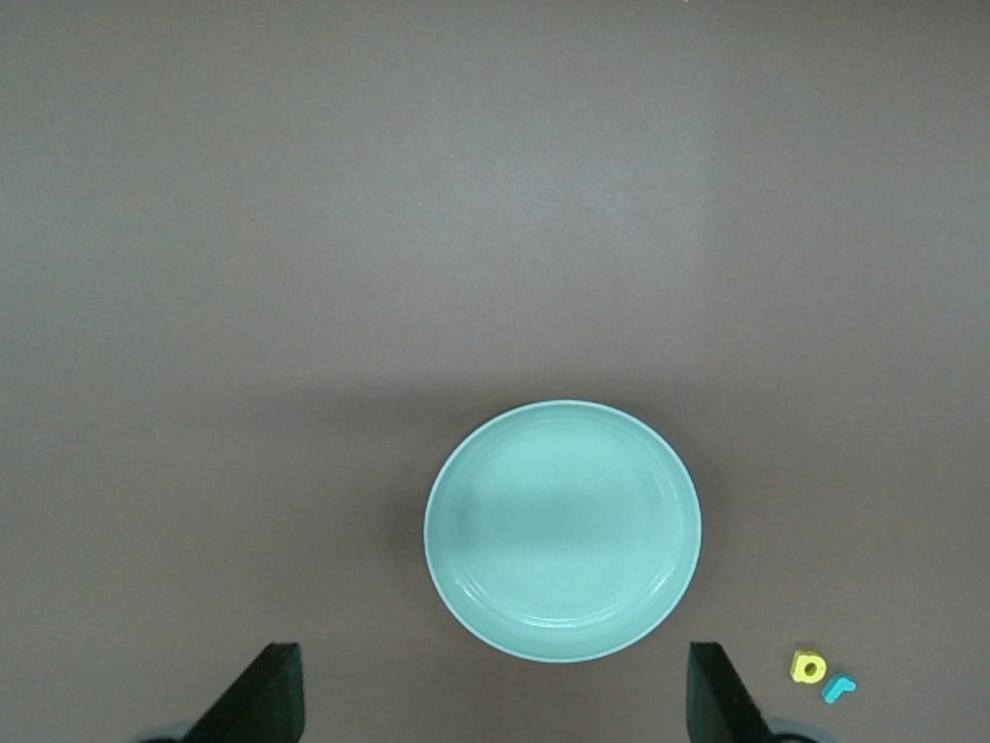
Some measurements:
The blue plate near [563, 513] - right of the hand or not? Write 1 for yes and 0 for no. 1
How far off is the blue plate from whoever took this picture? 19.1in
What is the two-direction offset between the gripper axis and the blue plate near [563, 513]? right by 1.1in / down by 1.7in
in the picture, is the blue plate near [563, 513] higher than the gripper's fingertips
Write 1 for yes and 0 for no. 1
